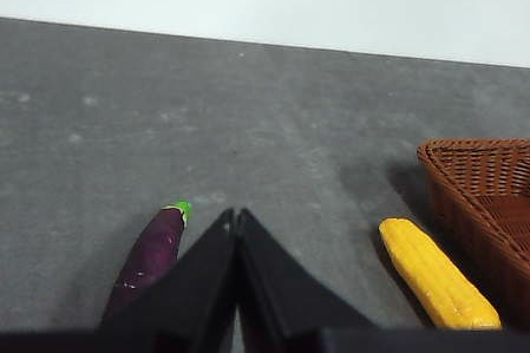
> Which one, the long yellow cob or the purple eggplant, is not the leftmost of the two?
the long yellow cob
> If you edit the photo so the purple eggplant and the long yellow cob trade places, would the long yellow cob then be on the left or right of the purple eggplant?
left
